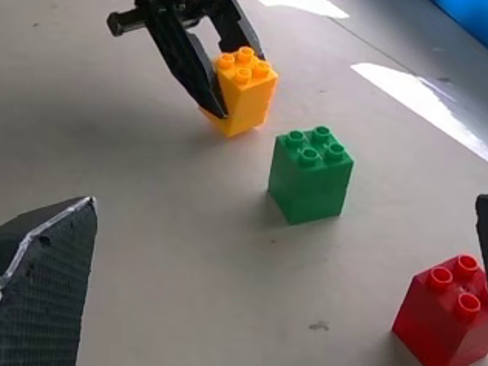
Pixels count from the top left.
In a horizontally mirrored copy of this shot, the green cube seen at (312,166) sits on which side of the red cube seen at (447,325), left or right? Answer: right
After rotating the frame by 180°, which direction from the green cube seen at (312,166), left or right, would you look to find the red cube seen at (447,325)? Answer: left
